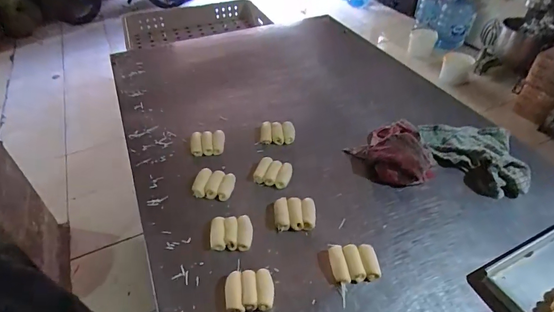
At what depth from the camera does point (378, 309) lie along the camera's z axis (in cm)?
55.2

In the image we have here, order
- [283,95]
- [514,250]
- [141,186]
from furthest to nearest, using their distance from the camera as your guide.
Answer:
[283,95] > [141,186] > [514,250]

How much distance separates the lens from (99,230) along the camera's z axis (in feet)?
5.50

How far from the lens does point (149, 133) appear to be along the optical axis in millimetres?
878

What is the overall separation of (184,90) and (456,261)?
100.2 cm

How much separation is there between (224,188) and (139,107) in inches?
18.21

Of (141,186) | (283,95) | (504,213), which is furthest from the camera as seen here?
(283,95)

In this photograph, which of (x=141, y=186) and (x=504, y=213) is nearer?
(x=504, y=213)

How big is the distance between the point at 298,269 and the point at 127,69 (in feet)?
2.96

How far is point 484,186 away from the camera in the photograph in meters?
0.72

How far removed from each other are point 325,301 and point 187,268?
0.25 meters

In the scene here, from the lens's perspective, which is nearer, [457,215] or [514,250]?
[514,250]

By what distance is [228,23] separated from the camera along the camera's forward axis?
68.13 inches

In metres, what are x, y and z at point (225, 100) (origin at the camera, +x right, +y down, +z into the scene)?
(-0.155, -0.166, 1.032)

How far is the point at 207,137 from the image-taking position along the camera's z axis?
2.712ft

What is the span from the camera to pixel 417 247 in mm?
632

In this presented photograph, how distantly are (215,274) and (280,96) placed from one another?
1.728 feet

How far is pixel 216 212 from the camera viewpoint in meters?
0.70

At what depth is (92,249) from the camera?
169.0 cm

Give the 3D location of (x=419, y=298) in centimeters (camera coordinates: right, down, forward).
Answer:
(23.3, 23.4, 56.4)

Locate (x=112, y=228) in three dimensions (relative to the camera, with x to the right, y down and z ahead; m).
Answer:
(-0.807, 0.357, 1.696)

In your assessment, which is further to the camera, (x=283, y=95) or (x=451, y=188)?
(x=283, y=95)

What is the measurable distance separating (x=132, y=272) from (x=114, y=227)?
0.24 m
